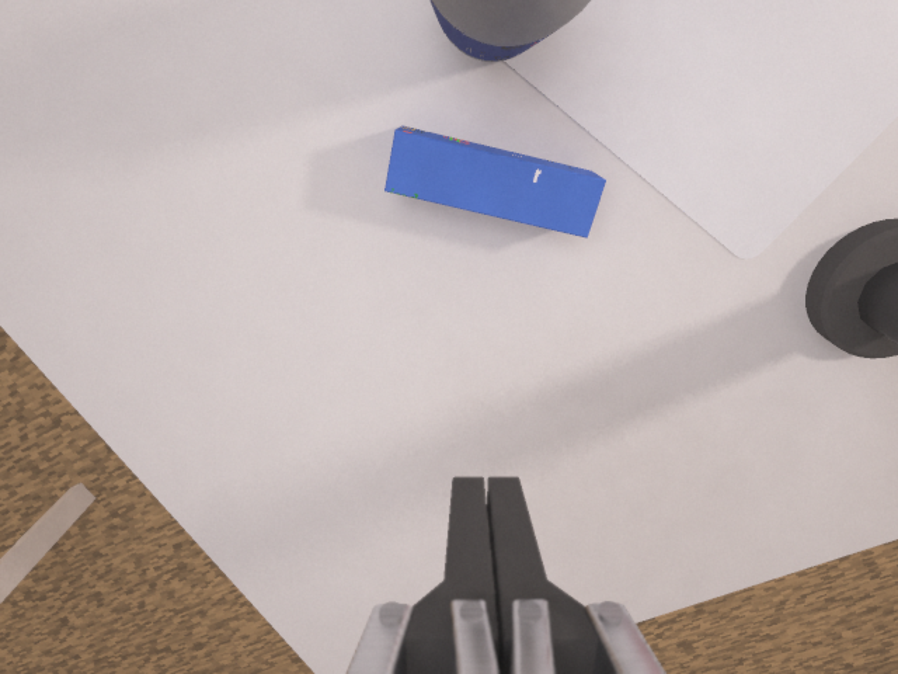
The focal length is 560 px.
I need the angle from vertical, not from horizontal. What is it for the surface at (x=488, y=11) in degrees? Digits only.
26
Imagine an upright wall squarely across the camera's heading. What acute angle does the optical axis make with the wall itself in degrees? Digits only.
24
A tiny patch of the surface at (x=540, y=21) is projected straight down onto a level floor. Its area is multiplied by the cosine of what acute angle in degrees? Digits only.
63
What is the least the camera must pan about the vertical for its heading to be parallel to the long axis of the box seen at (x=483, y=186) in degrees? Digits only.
81
